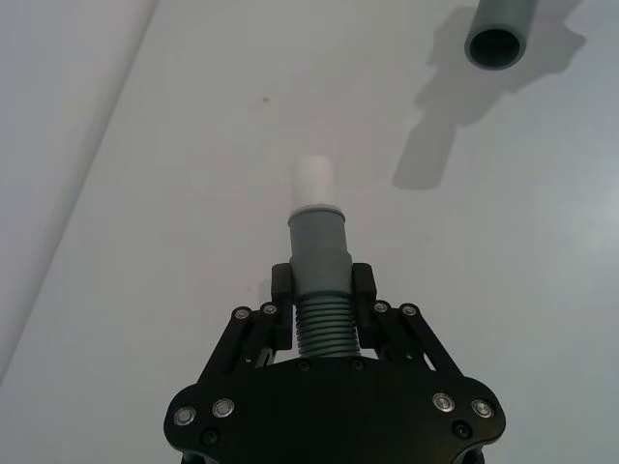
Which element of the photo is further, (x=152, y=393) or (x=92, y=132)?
(x=92, y=132)

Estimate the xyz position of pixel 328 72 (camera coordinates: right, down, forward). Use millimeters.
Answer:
(15, -125, 294)

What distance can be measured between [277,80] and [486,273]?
208mm

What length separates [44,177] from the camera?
0.286m

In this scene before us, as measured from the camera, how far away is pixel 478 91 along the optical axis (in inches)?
10.42

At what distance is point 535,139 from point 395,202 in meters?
0.100

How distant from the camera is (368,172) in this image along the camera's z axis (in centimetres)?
24.6

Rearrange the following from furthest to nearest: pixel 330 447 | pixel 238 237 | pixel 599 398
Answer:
pixel 238 237
pixel 599 398
pixel 330 447

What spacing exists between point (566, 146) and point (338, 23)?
0.663 ft

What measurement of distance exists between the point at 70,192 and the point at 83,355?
12.4 cm

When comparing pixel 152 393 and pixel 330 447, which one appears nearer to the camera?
pixel 330 447

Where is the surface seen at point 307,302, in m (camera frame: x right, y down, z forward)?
(-0.001, 0.025, 0.140)

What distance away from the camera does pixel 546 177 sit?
0.227 meters

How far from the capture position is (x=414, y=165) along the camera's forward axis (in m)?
0.244

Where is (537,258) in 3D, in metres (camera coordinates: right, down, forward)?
(0.125, 0.014, 0.206)

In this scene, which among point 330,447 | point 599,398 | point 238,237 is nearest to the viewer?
point 330,447

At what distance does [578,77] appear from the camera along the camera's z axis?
0.843 ft

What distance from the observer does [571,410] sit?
0.563 ft

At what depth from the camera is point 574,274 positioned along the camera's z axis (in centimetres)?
19.9

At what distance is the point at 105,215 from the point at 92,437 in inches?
5.42

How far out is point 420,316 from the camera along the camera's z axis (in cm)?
13.6

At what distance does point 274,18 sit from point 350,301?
293mm
